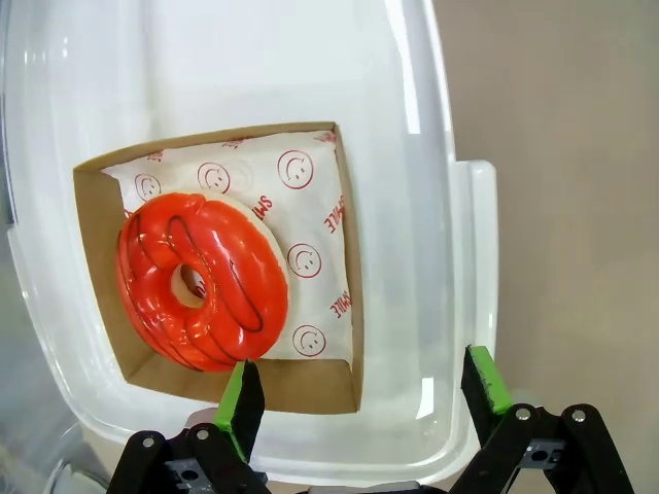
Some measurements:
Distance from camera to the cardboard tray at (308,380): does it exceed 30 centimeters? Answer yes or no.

No

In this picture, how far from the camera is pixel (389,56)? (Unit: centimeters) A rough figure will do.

15

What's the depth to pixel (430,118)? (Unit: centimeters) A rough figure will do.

15

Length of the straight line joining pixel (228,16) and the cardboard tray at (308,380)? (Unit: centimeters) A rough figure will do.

19

